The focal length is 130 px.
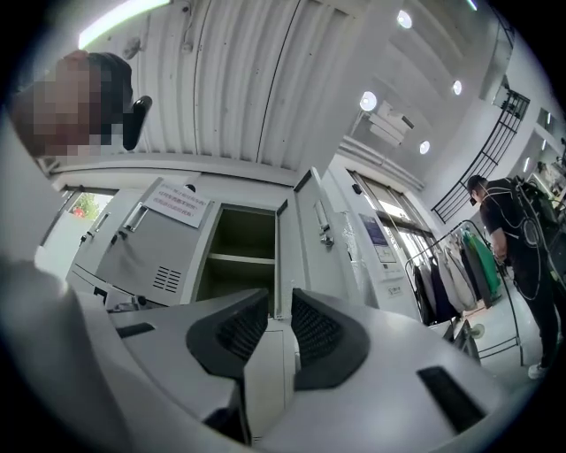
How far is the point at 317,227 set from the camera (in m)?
0.337

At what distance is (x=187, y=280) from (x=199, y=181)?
50.43 inches

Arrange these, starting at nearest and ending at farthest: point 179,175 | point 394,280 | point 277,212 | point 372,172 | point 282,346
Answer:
point 282,346 → point 277,212 → point 394,280 → point 179,175 → point 372,172

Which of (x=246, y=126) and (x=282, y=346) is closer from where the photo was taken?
(x=282, y=346)

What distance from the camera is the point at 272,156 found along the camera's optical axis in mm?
1470

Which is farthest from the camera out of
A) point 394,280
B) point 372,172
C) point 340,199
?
point 372,172

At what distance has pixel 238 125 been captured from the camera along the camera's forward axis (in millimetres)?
1163

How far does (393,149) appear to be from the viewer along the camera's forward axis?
330.8 centimetres

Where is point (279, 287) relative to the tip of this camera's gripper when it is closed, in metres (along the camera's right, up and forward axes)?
(-0.004, -0.146, 0.291)

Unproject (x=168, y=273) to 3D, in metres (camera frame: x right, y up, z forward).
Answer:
(-0.335, -0.146, 0.307)

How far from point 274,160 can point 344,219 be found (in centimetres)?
113.8

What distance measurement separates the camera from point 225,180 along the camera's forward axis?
4.529 ft

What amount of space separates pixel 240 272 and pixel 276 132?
4.525 feet

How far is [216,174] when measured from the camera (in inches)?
55.57

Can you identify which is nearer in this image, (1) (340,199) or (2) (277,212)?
(2) (277,212)

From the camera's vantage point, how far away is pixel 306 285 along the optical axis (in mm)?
293

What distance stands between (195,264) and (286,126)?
4.749ft

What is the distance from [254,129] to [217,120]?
40.3cm

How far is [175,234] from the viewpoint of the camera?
0.377 meters

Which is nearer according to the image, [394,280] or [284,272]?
[284,272]

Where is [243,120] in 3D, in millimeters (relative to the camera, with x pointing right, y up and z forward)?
(-403, 1049, 1135)

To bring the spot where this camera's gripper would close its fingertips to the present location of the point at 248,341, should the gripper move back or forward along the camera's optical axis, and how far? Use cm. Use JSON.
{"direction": "back", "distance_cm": 3.2}

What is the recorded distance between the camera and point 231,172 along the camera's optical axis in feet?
4.559

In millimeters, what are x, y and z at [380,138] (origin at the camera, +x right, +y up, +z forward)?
(2965, 2604, 3129)

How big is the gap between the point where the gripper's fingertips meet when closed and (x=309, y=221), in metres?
0.294

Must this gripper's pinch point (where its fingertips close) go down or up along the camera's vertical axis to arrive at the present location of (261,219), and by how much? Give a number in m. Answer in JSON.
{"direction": "up", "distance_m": 0.073}

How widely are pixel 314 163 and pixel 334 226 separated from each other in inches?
47.90
